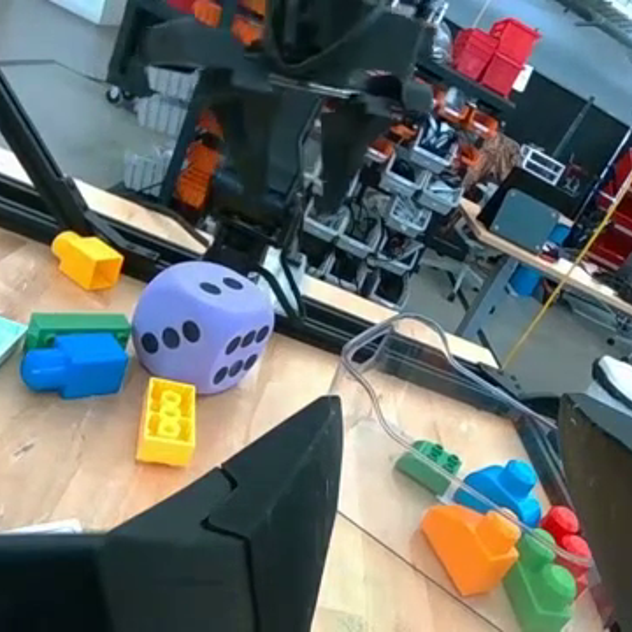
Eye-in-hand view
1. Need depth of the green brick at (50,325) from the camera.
38.4cm
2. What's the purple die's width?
10.1cm
